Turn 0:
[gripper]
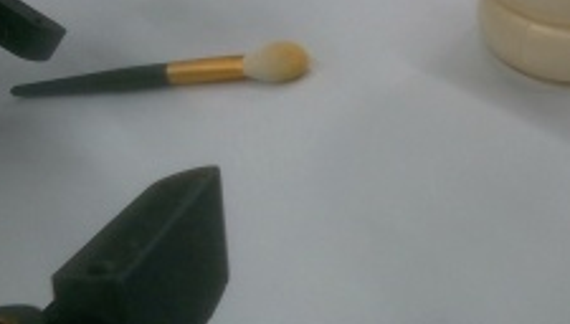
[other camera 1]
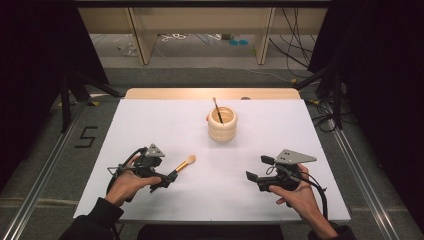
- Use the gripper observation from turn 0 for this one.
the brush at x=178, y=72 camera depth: 33 cm
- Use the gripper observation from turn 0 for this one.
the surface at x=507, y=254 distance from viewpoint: 20 cm
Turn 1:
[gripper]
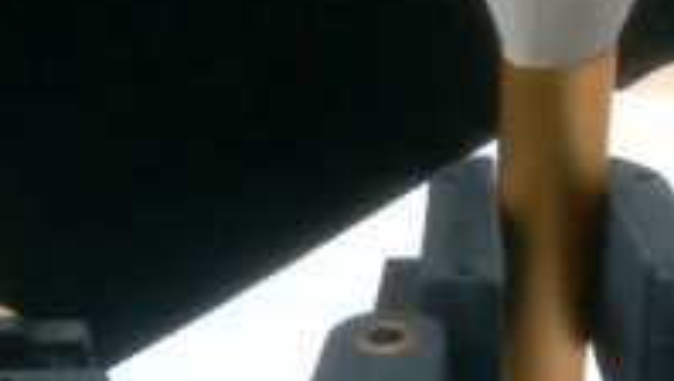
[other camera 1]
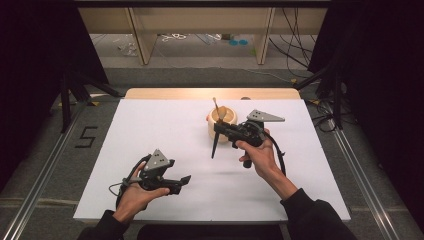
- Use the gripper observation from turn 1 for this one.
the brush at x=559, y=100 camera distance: 8 cm
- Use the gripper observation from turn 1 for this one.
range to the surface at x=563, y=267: 9 cm
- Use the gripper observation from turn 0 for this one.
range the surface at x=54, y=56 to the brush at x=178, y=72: 11 cm
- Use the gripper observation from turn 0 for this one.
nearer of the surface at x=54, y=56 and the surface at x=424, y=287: the surface at x=424, y=287
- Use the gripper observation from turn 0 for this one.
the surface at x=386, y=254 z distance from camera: 21 cm
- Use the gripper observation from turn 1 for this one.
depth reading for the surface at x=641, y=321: 7 cm
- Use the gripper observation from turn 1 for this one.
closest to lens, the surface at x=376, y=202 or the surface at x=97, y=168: the surface at x=97, y=168
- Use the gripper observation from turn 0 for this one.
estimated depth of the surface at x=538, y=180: 22 cm
